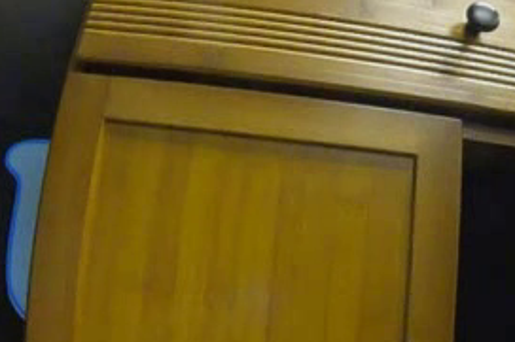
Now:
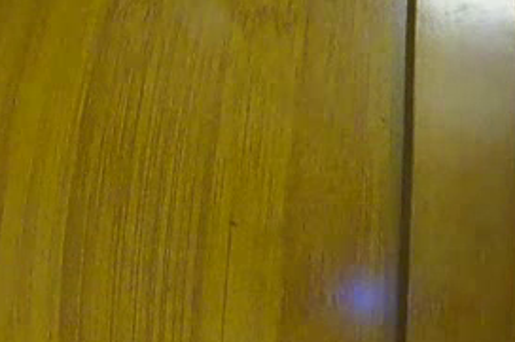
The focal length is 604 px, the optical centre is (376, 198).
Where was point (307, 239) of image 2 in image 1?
[370, 289]
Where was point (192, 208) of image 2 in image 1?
[324, 276]
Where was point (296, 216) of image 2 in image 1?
[366, 280]
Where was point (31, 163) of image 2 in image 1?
[249, 255]
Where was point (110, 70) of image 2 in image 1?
[285, 215]
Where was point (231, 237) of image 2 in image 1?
[340, 288]
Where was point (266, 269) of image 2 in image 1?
[354, 301]
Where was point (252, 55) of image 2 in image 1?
[348, 211]
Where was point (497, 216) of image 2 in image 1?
[448, 280]
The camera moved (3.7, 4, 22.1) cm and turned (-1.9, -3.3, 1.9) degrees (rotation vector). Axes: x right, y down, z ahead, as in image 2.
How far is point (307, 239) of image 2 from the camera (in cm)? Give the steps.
Match in image 1: (370, 289)
Lens distortion: too large to triangulate
Estimated depth ≈ 15.2 cm
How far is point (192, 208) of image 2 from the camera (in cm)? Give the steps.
Match in image 1: (324, 276)
Lens distortion: too large to triangulate
Estimated depth ≈ 14.8 cm
